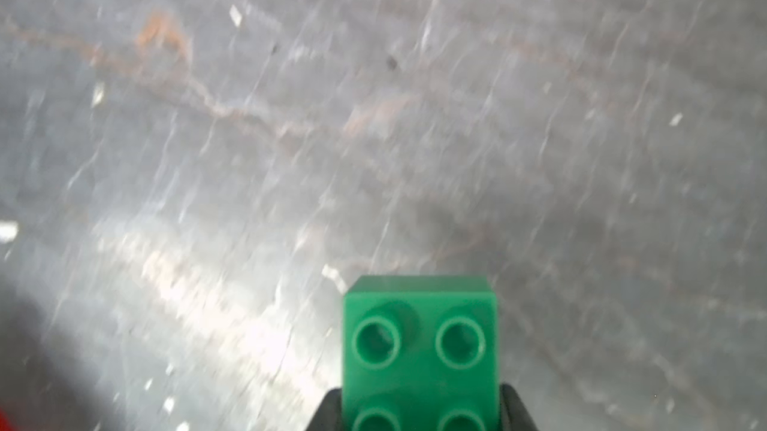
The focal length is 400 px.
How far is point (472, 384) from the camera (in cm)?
7.9
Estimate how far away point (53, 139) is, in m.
0.137
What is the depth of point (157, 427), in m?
0.136
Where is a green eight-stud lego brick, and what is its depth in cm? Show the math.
Location: (419, 363)
Opposite edges: (343, 407), (498, 407)
Size in the image = 498 - 343 = 155 px
Real size ≈ 3.1 cm
Depth = focal length × real size / size in the image = 400 × 3.1 / 155 = 8.0 cm
